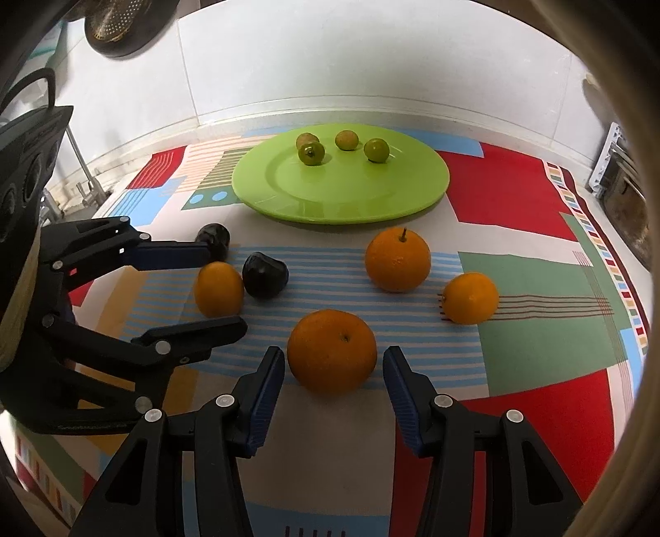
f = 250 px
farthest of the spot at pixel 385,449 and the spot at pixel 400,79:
the spot at pixel 400,79
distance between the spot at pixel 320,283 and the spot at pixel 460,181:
201 mm
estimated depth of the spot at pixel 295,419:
113 mm
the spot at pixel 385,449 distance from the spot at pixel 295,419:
47 mm
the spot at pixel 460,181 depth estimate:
239 mm
